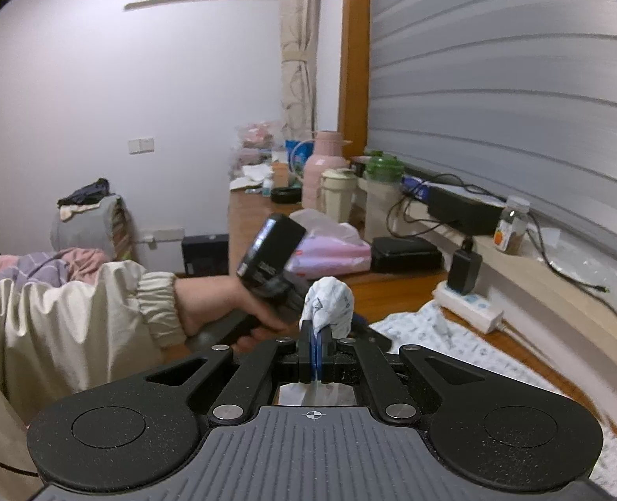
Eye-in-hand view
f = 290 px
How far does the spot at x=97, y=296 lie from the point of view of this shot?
24.2 centimeters.
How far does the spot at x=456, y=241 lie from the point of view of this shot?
48.1 centimeters.
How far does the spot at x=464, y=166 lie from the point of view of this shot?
58.3 centimeters.
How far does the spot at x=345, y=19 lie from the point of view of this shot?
89.0 centimeters.
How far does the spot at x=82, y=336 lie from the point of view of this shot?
21.8 centimeters.
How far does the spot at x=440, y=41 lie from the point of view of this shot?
56.3 centimeters.
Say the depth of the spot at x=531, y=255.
36.6 centimeters.
